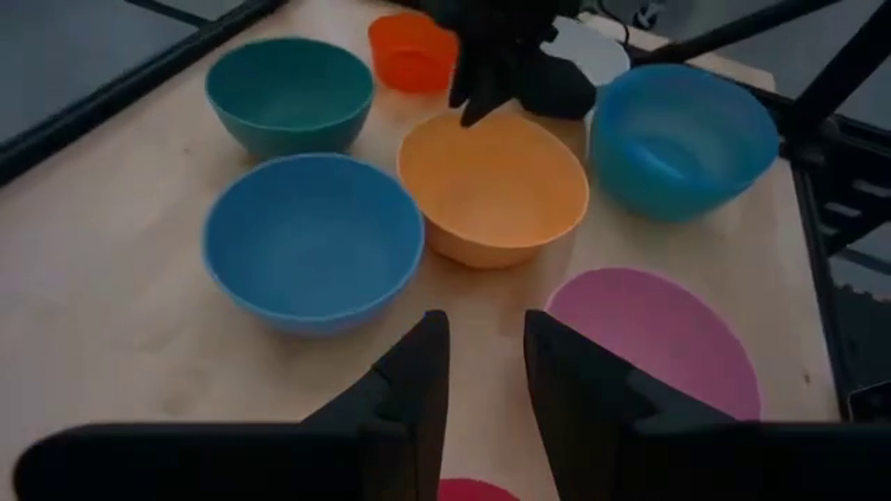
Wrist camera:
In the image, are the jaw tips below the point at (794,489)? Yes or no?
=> No.
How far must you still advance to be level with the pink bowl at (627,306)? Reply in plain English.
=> The forward distance from the fingertips along the tool axis to the pink bowl at (627,306) is 22.0 cm.
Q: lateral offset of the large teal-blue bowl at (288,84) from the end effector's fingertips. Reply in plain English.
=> The lateral shift required before the jaws line up with the large teal-blue bowl at (288,84) is 18.0 cm to the left.
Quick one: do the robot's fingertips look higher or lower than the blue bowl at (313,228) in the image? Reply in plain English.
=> The robot's fingertips are lower in the image.
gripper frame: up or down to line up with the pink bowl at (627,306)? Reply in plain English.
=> For pointing at the pink bowl at (627,306), the required vertical shift in the tool frame is down.
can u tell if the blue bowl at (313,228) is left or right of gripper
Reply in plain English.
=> From the hand's current position, the blue bowl at (313,228) is to the left.
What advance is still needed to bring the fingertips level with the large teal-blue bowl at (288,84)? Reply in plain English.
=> Moving straight along its axis, the tool tip reaches the level of the large teal-blue bowl at (288,84) after 40.6 cm.
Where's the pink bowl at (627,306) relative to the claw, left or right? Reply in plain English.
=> To grasp the pink bowl at (627,306), the jaws have to slide right.
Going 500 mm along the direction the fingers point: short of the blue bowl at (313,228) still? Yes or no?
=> No.
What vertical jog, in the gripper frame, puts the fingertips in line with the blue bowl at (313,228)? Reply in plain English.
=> In the gripper's frame, the vertical correction needed to align with the blue bowl at (313,228) is 5.1 cm down.
